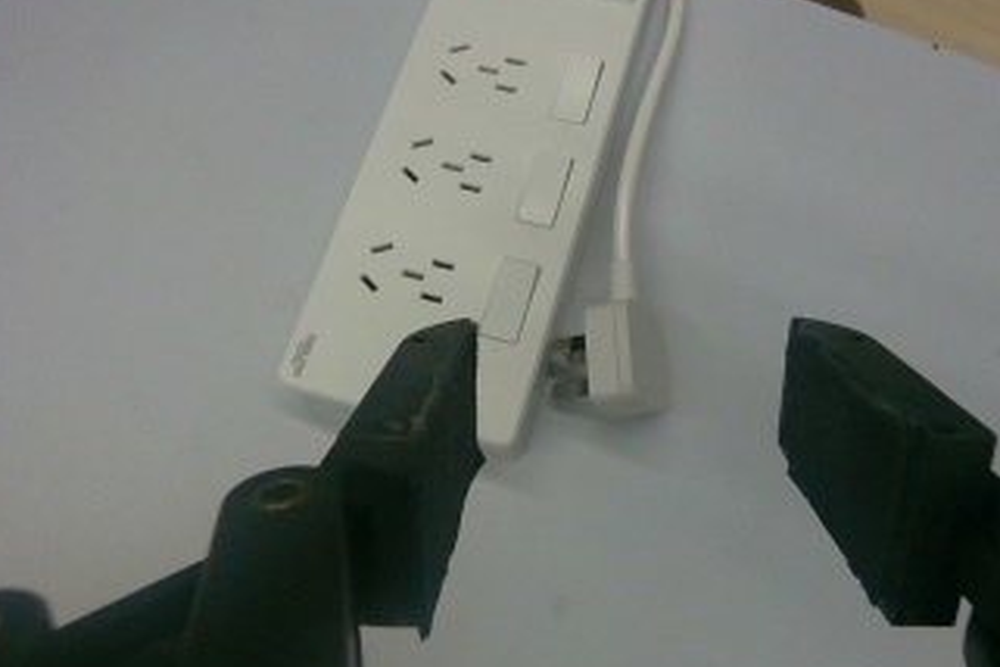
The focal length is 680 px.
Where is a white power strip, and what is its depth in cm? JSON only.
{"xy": [453, 247], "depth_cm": 23.9}
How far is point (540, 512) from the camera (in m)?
0.236
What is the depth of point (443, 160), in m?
0.250
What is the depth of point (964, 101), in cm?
27.7
